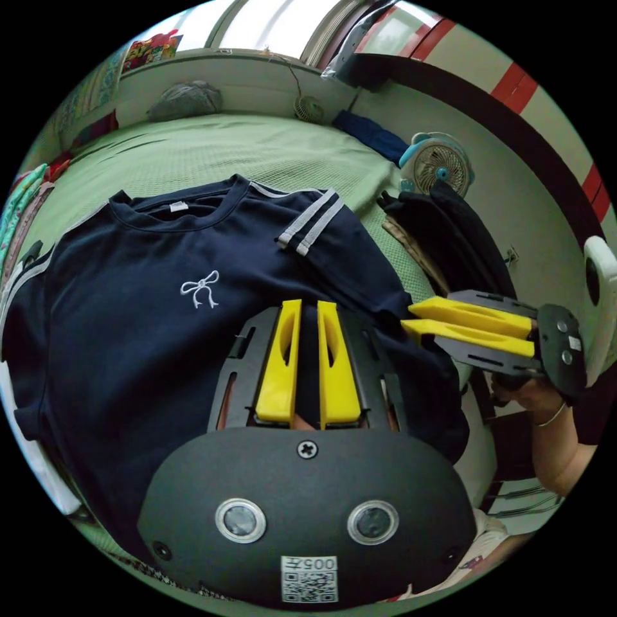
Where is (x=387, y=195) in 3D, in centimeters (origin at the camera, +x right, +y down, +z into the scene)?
(17.7, -27.4, 34.7)

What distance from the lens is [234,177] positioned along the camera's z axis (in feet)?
0.727

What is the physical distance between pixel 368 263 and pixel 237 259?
15.8cm

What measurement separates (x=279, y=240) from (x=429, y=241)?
0.886 feet

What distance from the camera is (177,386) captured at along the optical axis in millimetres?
115

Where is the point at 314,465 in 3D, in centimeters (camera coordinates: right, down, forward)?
(0.1, 4.6, 4.3)

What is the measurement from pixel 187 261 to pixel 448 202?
0.416 metres

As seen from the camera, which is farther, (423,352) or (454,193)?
(454,193)

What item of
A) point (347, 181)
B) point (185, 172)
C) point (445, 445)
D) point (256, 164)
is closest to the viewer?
point (445, 445)

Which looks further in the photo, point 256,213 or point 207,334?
point 256,213

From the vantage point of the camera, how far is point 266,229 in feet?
0.686

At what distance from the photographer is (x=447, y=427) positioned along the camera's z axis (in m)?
0.188

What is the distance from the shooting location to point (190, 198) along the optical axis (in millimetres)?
187

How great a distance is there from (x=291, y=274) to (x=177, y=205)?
0.182m

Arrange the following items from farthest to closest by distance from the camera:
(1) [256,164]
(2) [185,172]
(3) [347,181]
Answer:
(3) [347,181] → (1) [256,164] → (2) [185,172]

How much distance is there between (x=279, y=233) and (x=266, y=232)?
0.017 meters

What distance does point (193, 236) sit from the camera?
169 millimetres

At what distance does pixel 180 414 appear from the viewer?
0.109 meters

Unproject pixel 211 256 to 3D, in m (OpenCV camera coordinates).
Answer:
(-0.105, -0.059, 0.166)

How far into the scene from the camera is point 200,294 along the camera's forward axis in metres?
0.147

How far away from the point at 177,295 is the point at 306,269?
0.442 ft

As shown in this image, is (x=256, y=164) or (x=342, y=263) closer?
(x=342, y=263)

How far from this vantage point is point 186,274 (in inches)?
5.97
